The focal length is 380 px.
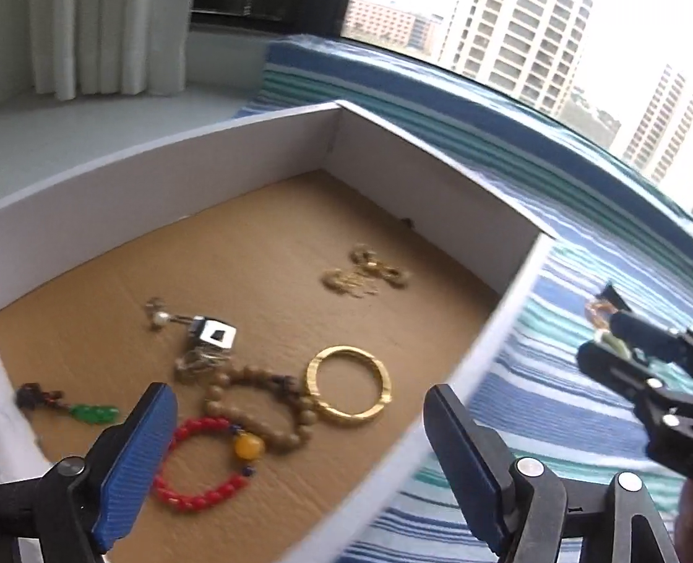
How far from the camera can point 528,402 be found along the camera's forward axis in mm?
331

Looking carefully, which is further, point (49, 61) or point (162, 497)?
point (49, 61)

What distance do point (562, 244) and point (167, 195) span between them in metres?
0.599

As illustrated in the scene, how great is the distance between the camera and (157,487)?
191 millimetres

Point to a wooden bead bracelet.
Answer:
(252, 404)

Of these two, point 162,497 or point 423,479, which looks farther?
point 423,479

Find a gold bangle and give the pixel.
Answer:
(349, 385)

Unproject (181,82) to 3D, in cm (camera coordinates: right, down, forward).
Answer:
(-29.5, -37.5, 59.4)

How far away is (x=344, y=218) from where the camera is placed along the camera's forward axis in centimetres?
43.8

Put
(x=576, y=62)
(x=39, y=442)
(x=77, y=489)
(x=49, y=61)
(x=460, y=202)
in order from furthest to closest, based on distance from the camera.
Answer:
(x=576, y=62) > (x=49, y=61) > (x=460, y=202) > (x=39, y=442) > (x=77, y=489)

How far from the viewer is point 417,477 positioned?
25.0cm

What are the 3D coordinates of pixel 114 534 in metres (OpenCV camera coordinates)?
(-0.047, 0.054, 0.057)

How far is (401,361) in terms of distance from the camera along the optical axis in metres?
0.318

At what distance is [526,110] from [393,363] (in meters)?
0.702

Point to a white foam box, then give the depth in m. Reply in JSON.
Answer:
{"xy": [153, 156], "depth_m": 0.285}

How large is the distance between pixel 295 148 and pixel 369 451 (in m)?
0.345

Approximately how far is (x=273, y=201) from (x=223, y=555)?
35.7 centimetres

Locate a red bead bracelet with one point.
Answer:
(197, 465)

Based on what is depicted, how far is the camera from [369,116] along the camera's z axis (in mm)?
443

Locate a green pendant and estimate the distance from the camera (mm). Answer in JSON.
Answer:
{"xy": [93, 413], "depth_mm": 204}

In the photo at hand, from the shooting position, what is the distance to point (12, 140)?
1.321 feet

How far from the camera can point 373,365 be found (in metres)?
0.303
